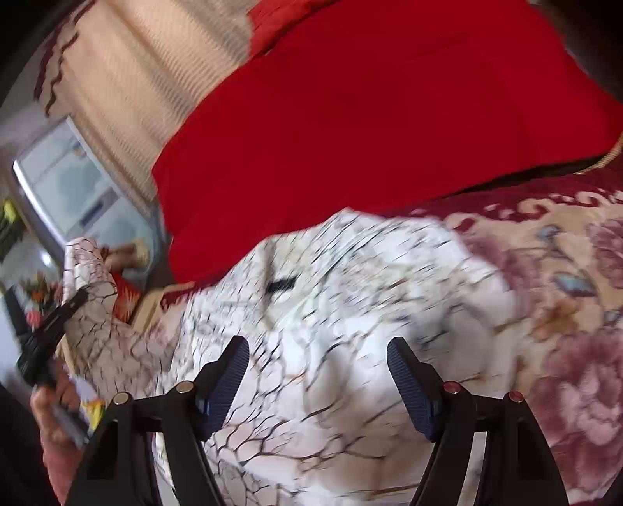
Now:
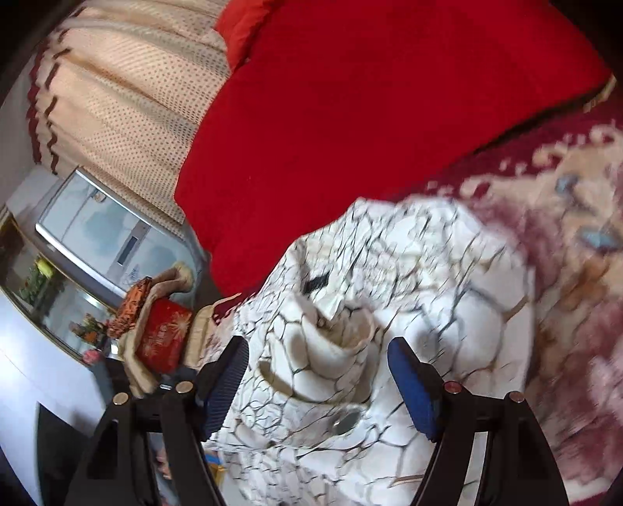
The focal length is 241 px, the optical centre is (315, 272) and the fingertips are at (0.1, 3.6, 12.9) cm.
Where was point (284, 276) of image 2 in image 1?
[248, 272]
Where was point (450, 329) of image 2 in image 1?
[439, 340]
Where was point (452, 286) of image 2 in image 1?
[442, 300]
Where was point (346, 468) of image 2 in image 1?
[307, 479]
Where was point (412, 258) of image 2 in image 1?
[400, 269]
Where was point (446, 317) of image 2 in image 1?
[435, 328]
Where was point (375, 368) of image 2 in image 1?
[345, 375]
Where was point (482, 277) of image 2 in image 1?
[471, 295]
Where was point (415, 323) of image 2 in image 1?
[402, 331]
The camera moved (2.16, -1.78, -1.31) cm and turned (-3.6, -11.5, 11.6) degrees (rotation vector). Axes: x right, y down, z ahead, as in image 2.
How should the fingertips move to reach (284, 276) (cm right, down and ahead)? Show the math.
Match in image 1: (248, 272)
Lens distortion: small
With the camera's turn undone = (248, 272) rotated by (3.6, 11.5, -11.6) degrees = (297, 265)
Parallax in x = 297 - 284 = 13 px
Pixels from centre = 297 - 315 = -18 px
Depth = (focal length * move right - pixels from centre * move ahead) / parallax = (241 * 2.16 - (-18) * (-1.31)) / 13 = (520.56 - 23.58) / 13 = 496.98 / 13 = 38.2 cm
Right of the camera ~ -5.1 cm
Down from the camera ~ 0.6 cm
Offset = (right, down, depth) - fingertips = (-5.1, 0.6, 38.2) - (0.1, 3.6, 12.9) = (-5.2, -3.0, 25.3) cm
Between the fingers? no
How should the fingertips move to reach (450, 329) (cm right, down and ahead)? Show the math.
Match in image 1: (439, 340)
Lens distortion: large, but it has little effect on this depth
With the camera's turn undone = (439, 340) rotated by (3.6, 11.5, -11.6) degrees = (517, 298)
Parallax in x = 517 - 450 = 67 px
Pixels from centre = 517 - 315 = 202 px
Depth = (focal length * move right - pixels from centre * move ahead) / parallax = (241 * 2.16 - 202 * (-1.31)) / 67 = (520.56 - (-264.62)) / 67 = 785.18 / 67 = 11.7 cm
Right of the camera ~ 7.5 cm
Down from the camera ~ 3.2 cm
Offset = (right, down, depth) - fingertips = (7.5, 3.2, 11.7) - (0.1, 3.6, 12.9) = (7.4, -0.4, -1.2) cm
Between the fingers? no
